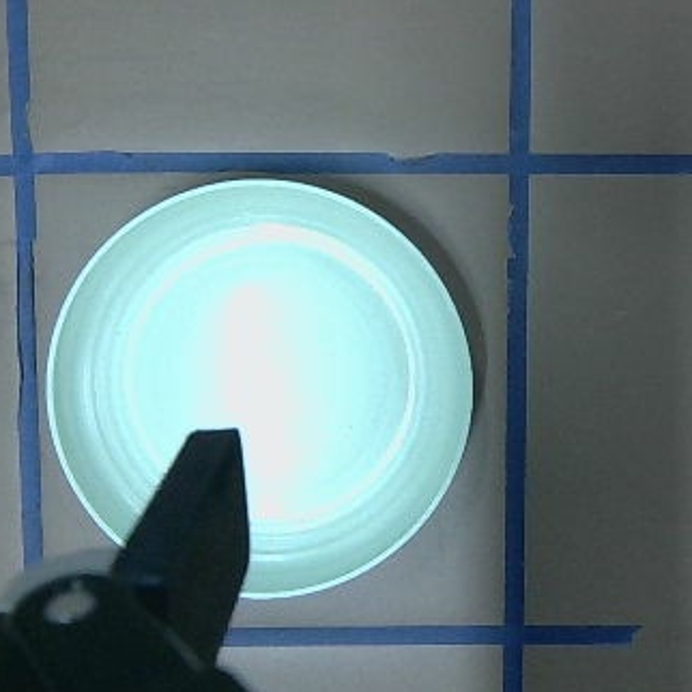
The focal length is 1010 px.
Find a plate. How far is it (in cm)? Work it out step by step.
Pixel: (263, 306)
Edges: (67, 301), (458, 464)
Size in the image = √((458 - 67)² + (464 - 301)²) = 424 px
Physical size ≈ 19.9 cm
Distance = focal length × physical size / size in the image = 1010 × 19.9 / 424 = 47.4 cm
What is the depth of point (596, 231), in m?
0.490
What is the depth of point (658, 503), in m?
0.502
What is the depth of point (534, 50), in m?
0.483
